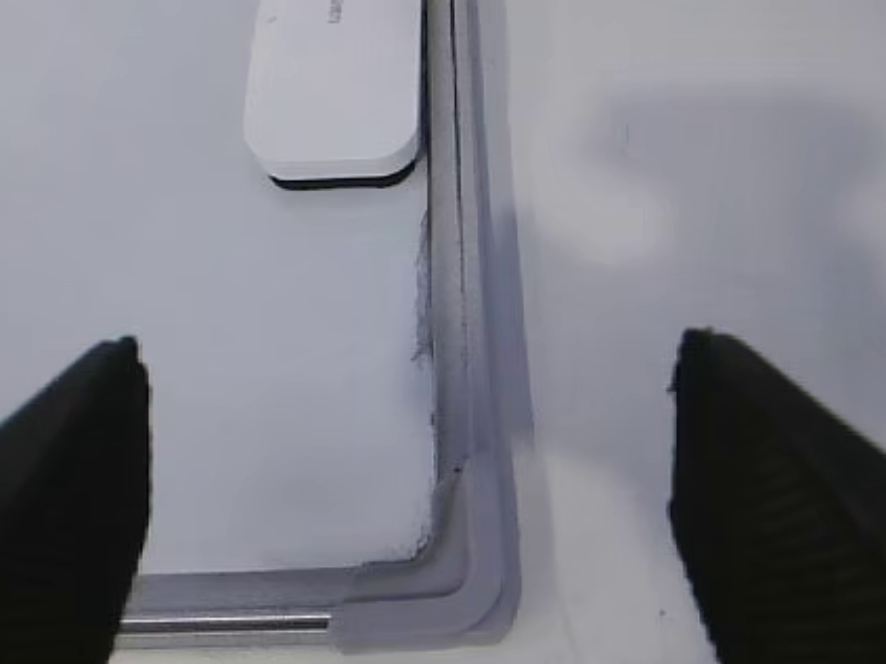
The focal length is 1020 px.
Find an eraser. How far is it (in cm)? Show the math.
Pixel: (340, 70)
Opposite edges: (251, 42), (419, 45)
Span in the image = √((419 - 251)² + (45 - 42)²) = 168 px
Actual span ≈ 6.4 cm
Depth = focal length · actual span / span in the image = 1020 · 6.4 / 168 = 38.9 cm
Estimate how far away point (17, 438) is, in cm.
9.0
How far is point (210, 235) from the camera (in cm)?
35.4
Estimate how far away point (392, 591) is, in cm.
26.3
